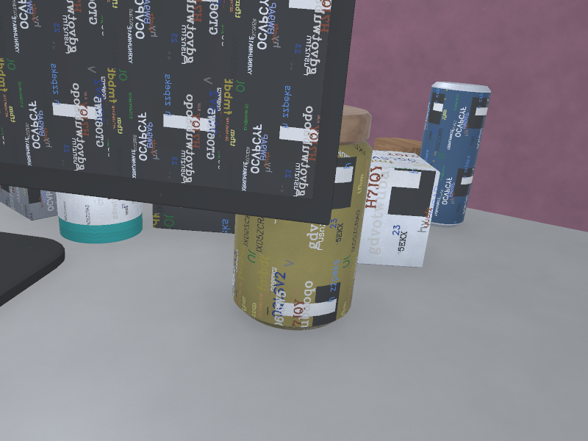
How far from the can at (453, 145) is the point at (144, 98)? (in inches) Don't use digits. twelve inches
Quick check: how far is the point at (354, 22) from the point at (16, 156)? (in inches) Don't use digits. thirty-one inches
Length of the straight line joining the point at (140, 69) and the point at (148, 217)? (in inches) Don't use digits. nine inches
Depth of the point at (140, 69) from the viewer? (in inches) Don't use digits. eight inches
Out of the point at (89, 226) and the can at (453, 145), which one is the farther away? the can at (453, 145)
